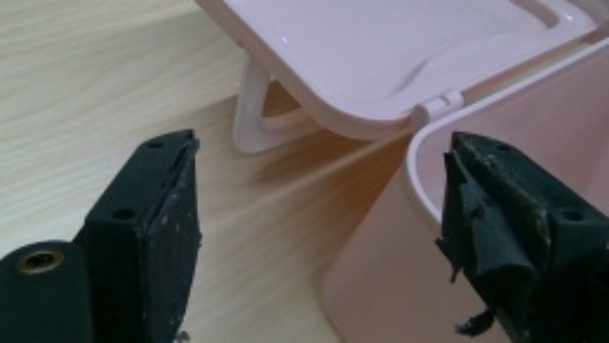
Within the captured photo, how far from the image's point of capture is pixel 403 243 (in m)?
0.194

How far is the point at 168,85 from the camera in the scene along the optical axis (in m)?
0.330

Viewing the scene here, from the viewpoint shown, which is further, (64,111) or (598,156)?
(598,156)

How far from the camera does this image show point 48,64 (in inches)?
12.36

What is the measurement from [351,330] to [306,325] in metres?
0.027

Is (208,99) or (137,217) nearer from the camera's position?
(137,217)

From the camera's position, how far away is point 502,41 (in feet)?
0.902

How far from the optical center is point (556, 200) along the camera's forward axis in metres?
0.079

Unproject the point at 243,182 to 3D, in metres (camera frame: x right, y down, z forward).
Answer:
(-0.037, 0.006, 0.306)

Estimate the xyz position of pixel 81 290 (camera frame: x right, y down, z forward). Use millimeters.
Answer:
(-27, 14, 61)

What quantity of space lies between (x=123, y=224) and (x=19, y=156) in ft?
0.811

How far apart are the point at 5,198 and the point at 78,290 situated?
23.8 cm

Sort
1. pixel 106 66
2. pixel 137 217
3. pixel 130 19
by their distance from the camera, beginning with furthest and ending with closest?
1. pixel 130 19
2. pixel 106 66
3. pixel 137 217

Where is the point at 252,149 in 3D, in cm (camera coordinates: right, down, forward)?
(-3.1, -1.3, 29.9)

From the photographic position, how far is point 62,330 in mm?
55

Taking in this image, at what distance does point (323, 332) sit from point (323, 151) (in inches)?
4.61

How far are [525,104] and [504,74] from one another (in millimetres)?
19

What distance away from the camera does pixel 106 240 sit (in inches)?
2.74

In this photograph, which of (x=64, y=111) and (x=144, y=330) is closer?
(x=144, y=330)

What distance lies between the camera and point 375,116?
199mm

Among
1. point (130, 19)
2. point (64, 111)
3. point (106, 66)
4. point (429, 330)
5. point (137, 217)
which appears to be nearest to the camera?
point (137, 217)

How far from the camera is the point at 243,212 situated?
0.967 ft

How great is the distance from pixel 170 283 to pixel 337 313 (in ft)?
0.622
